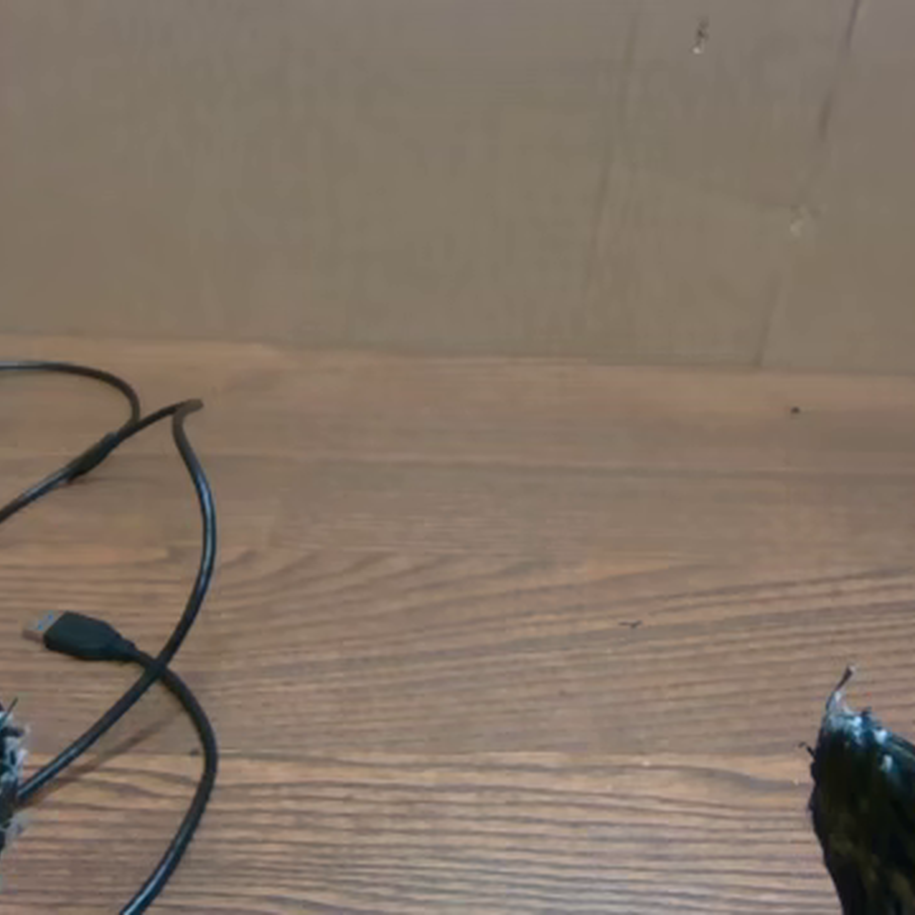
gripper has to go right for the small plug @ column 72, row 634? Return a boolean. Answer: False
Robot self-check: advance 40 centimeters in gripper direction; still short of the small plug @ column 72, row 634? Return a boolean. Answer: False
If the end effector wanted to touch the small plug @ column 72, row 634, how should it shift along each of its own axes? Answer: Left by 14.3 centimeters, then down by 13.7 centimeters, then forward by 19.6 centimeters
